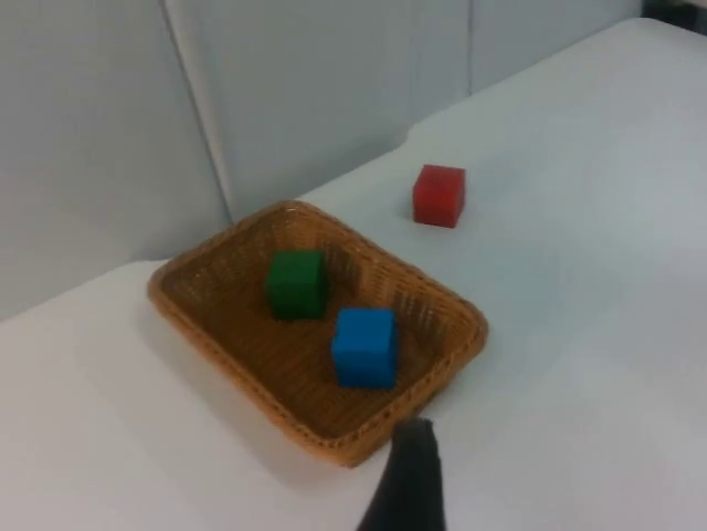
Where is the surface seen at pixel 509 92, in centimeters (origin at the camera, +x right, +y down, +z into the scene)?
(21.8, -26.8, 98.2)

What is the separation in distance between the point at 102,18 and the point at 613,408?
1.865ft

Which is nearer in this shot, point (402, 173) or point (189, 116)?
point (189, 116)

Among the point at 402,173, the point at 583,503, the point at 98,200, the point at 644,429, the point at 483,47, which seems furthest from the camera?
the point at 483,47

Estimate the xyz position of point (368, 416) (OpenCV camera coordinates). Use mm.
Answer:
(8, 118, 577)

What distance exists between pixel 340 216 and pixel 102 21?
1.054 feet

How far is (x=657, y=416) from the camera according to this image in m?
0.565

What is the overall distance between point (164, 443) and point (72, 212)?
270mm

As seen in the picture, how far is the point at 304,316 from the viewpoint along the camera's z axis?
0.665 meters

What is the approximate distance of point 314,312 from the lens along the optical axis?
25.99 inches

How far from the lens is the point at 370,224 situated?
0.788 metres

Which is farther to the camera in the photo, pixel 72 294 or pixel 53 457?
pixel 72 294

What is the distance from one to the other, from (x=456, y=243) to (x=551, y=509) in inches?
12.51

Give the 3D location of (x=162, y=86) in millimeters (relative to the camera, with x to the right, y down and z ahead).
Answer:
(-198, -194, 692)

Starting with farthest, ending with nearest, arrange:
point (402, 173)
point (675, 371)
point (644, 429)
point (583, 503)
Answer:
point (402, 173) → point (675, 371) → point (644, 429) → point (583, 503)

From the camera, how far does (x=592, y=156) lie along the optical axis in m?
0.845

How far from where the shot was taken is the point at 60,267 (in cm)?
72.7

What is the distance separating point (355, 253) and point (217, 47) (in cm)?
26.0

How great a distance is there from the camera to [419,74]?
898mm

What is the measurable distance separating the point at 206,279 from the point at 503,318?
0.982ft

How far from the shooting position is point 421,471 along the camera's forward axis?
0.308ft

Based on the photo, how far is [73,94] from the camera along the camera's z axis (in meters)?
0.643

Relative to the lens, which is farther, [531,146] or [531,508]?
[531,146]
